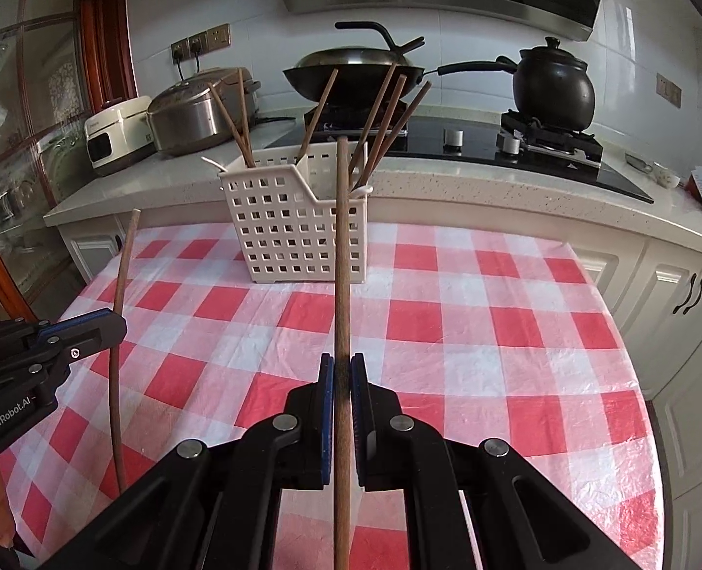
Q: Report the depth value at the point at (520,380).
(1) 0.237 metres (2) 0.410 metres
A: 1
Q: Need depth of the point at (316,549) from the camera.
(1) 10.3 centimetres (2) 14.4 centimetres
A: 2
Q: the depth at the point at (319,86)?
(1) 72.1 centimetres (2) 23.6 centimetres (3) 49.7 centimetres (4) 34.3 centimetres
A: 3
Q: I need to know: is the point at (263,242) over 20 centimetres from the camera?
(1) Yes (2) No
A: 1
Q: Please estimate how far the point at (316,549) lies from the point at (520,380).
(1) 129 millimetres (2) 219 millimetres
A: 2
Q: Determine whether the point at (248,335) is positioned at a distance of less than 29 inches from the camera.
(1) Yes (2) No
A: 1
